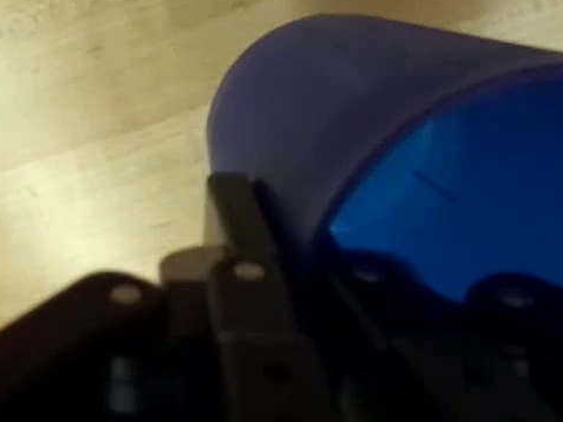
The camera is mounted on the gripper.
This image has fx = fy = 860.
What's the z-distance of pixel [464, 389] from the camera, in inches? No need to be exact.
Close to 4 inches.
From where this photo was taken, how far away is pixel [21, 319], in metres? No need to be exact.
Close to 0.11 metres.
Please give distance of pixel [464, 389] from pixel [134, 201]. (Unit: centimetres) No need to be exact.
The distance is about 21 centimetres.
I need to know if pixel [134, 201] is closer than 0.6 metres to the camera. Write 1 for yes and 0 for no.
1
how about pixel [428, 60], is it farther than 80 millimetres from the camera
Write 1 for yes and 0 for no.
1
